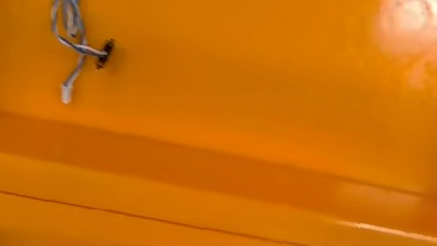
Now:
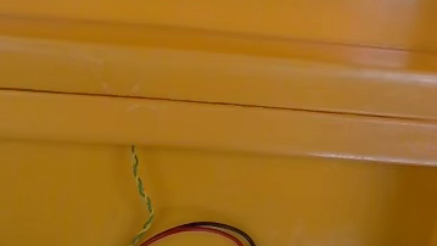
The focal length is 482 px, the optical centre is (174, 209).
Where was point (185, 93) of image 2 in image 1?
[279, 237]
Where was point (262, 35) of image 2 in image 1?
[323, 175]
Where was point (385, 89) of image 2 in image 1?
out of view
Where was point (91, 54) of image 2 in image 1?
[214, 202]
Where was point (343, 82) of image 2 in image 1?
[396, 241]
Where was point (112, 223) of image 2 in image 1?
out of view
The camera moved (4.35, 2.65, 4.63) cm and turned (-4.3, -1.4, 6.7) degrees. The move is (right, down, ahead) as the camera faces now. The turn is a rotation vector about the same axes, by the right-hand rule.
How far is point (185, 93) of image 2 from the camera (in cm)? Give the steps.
Match in image 1: (279, 237)
Lens distortion: small
Without the rotation = (279, 237) rotated by (4.3, 1.4, -6.7) degrees = (292, 188)
Shift in x = 292 - 185 = 107 px
Pixels from centre = 292 - 174 = 118 px
Depth = (focal length × move right - pixels from centre × move ahead) / shift = (482 × 4.35 - 118 × 4.63) / 107 = (2096.7 - 546.34) / 107 = 1550.36 / 107 = 14.5 cm
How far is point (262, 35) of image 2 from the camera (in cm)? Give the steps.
Match in image 1: (323, 175)
Lens distortion: small
Without the rotation = (323, 175) rotated by (4.3, 1.4, -6.7) degrees = (330, 120)
Shift in y = 120 - 35 = 85 px
Pixels from centre = 120 - 209 = -89 px
Depth = (focal length × move down - pixels from centre × move ahead) / shift = (482 × 2.65 - (-89) × 4.63) / 85 = (1277.3 - (-412.07)) / 85 = 1689.37 / 85 = 19.9 cm
